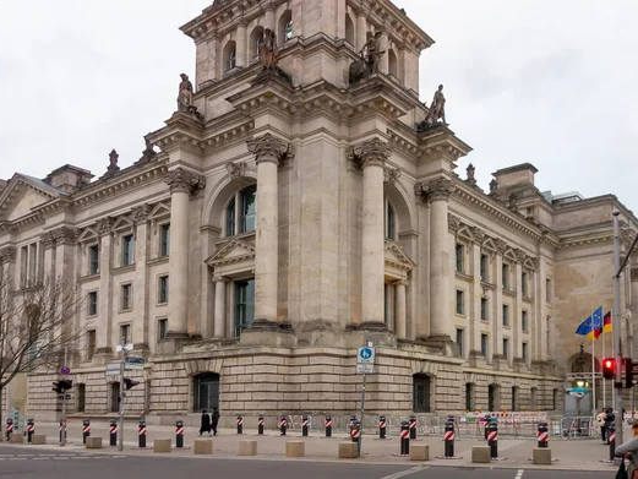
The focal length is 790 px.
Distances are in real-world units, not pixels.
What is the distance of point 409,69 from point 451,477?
36634 mm

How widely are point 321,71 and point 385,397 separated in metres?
17.2

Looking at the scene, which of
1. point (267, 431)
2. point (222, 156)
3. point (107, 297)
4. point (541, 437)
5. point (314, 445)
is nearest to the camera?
point (541, 437)

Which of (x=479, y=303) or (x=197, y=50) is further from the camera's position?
(x=479, y=303)

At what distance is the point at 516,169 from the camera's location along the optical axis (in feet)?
255

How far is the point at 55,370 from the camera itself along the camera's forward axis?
57.0 metres

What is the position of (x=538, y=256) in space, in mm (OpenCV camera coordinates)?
(19877, 1554, 71954)

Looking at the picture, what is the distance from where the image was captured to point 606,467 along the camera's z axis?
70.3ft

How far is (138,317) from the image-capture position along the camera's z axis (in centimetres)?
5187

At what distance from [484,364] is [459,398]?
13693 mm

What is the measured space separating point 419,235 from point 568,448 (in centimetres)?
2029

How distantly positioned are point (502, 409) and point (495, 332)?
6.02 meters

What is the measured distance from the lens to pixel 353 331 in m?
39.8

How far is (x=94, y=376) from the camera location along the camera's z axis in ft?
178

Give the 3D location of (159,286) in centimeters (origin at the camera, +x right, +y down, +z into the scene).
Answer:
(-1034, 302, 5159)

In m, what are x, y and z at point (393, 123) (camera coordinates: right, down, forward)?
(4.12, -6.42, 43.77)

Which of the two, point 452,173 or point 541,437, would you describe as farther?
point 452,173

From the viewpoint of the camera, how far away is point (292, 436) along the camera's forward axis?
3407 centimetres

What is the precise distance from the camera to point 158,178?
5231 cm

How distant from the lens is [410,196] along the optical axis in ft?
154

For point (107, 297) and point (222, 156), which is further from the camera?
point (107, 297)

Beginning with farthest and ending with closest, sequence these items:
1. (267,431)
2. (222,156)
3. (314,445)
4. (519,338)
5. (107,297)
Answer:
(519,338) > (107,297) > (222,156) > (267,431) > (314,445)

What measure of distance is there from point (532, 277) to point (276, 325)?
38303 mm
